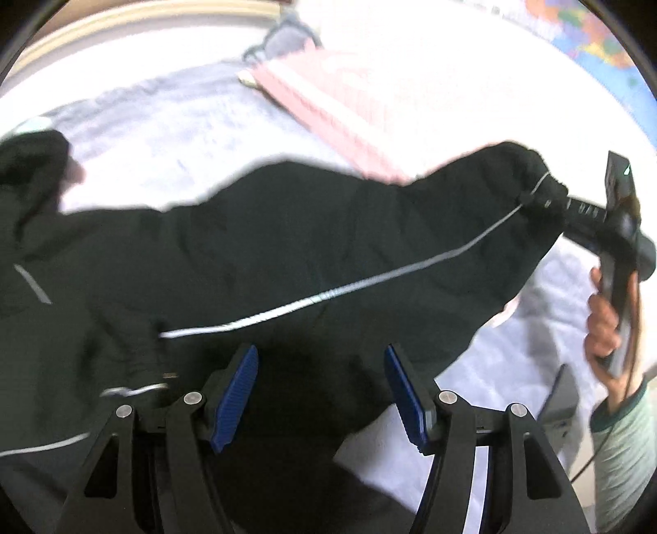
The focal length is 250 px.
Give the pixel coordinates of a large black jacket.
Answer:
[287,246]

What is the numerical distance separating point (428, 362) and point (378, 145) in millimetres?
317

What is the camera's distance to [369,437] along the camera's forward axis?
0.15 meters

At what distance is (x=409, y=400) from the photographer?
0.254 feet

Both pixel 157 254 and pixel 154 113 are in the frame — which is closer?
pixel 157 254

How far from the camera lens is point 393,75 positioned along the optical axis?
37.9 cm

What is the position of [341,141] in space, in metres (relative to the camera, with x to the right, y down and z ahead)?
(0.029, -0.230, 0.376)

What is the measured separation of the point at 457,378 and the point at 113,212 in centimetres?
36.1

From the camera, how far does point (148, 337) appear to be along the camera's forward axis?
13.8cm

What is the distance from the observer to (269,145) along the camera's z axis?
34.2 centimetres

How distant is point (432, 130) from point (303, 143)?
20.8 centimetres

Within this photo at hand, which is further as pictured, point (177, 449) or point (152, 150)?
point (152, 150)

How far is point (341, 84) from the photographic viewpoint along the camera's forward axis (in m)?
0.38

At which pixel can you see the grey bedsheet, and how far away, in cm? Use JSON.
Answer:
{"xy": [164, 123], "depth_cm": 31.8}

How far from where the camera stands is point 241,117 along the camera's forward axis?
1.253 ft

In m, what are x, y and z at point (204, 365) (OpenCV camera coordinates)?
(-0.073, 0.052, 0.139)

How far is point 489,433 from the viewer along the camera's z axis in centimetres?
5.9

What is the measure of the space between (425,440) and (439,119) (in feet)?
1.47

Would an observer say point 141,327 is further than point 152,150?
No
